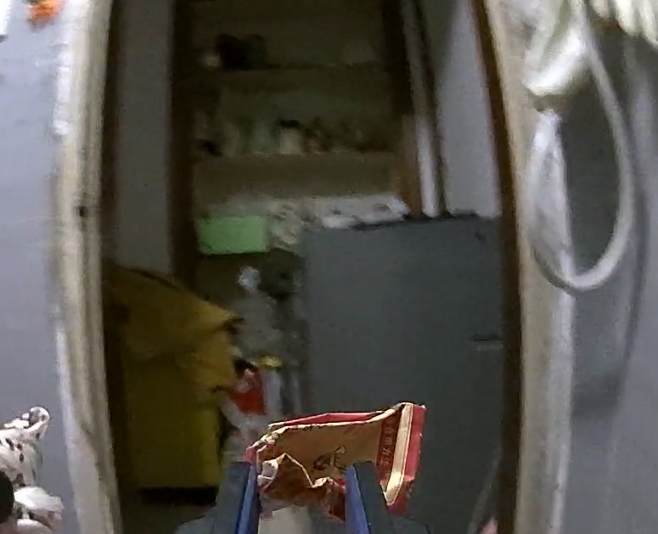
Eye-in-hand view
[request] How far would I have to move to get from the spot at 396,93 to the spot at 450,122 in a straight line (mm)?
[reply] The distance is about 376 millimeters.
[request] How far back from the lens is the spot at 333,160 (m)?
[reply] I'd say 2.046 meters.
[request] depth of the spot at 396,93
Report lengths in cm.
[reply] The camera is 199.7 centimeters from the spot at 396,93.
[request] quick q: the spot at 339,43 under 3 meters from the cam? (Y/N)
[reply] Y
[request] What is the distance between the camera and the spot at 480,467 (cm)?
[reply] 108.7 centimeters from the camera.
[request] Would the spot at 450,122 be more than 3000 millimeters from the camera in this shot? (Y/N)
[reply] N
